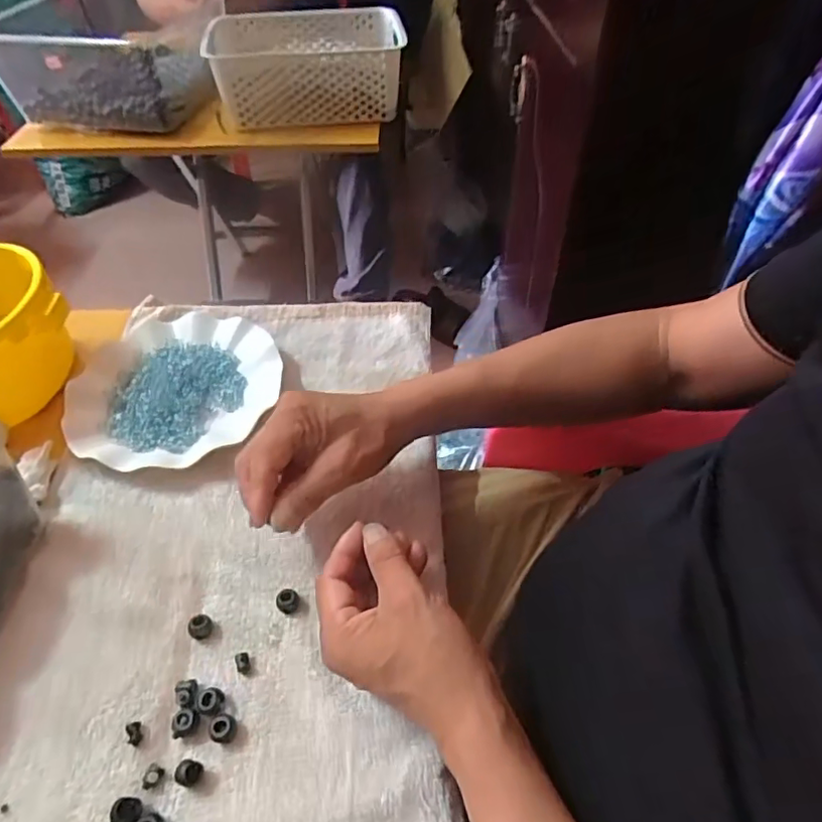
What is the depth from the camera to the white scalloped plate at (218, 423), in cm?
52.2
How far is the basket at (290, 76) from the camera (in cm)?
96.9
